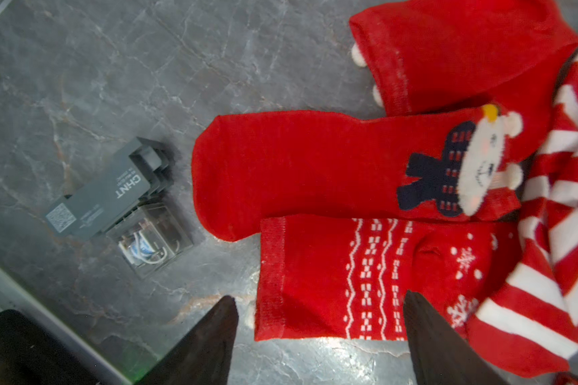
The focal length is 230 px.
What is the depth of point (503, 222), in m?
0.163
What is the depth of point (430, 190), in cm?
14.6
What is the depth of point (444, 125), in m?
0.130
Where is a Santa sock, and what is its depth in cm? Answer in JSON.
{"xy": [457, 48], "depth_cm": 15.0}
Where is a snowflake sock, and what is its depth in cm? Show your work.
Location: (341, 268)
Edge pixels: (387, 219), (387, 339)
Size in the image = 339 - 219 = 120 px
True size ≈ 7.9 cm
Depth = focal length * true size / size in the image = 230 * 7.9 / 120 = 15.1 cm
